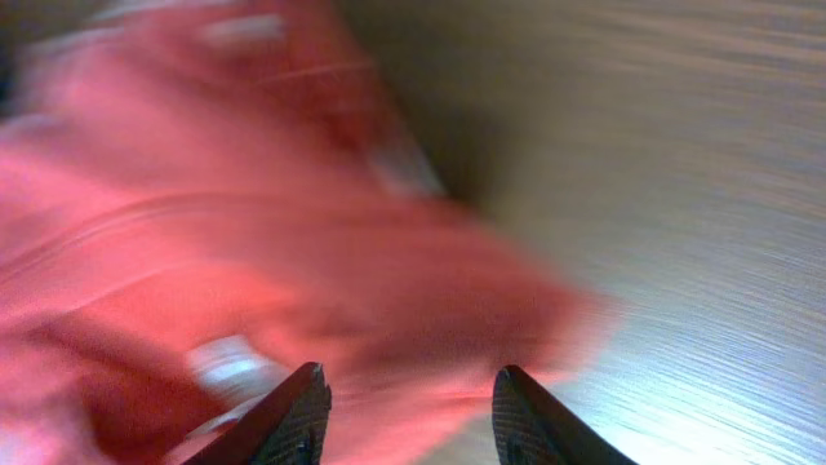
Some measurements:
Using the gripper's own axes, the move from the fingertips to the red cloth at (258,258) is 5.1 cm left, 0.4 cm up and 5.3 cm forward.
